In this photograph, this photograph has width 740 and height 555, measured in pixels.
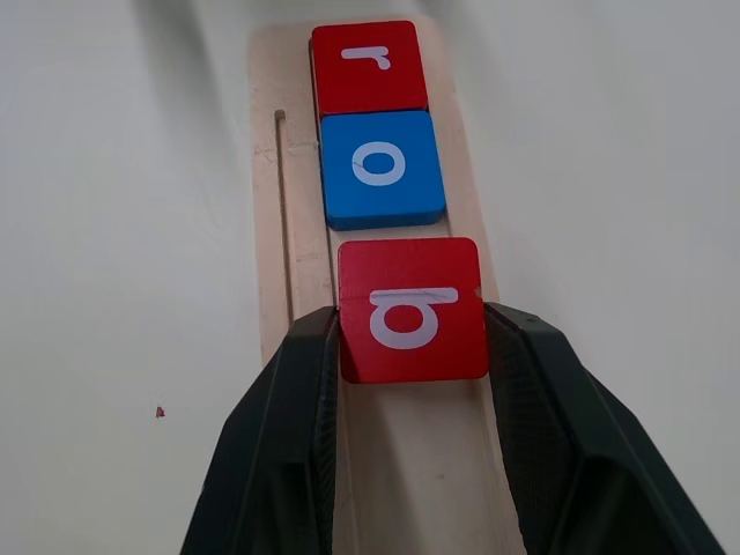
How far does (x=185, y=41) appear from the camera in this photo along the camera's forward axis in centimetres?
15.5

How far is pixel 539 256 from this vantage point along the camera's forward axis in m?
0.132

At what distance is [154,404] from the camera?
0.406 ft

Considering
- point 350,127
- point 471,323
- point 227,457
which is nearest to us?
point 227,457

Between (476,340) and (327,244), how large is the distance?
0.161 feet

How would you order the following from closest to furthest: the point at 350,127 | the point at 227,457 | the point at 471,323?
1. the point at 227,457
2. the point at 471,323
3. the point at 350,127

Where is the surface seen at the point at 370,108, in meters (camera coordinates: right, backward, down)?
(0.002, -0.125, -0.046)

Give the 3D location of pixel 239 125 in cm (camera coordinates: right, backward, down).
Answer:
(-3.9, -14.5, -4.8)

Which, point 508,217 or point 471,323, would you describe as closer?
point 471,323

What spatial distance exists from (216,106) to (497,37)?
0.097m

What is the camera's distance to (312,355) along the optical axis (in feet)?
0.246

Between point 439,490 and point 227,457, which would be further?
point 439,490

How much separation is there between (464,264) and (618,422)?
0.156ft

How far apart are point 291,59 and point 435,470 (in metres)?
0.127

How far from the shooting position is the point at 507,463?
3.35 inches

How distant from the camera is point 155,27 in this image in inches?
6.17

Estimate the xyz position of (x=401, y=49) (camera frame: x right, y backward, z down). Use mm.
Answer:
(11, -131, -66)

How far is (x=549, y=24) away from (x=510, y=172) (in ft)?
0.206

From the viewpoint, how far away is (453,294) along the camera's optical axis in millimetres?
100

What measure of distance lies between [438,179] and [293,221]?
0.041 meters

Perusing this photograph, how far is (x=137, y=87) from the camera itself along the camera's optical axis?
0.150 meters

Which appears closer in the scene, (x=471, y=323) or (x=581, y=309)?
(x=471, y=323)

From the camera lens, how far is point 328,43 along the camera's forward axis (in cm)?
13.2
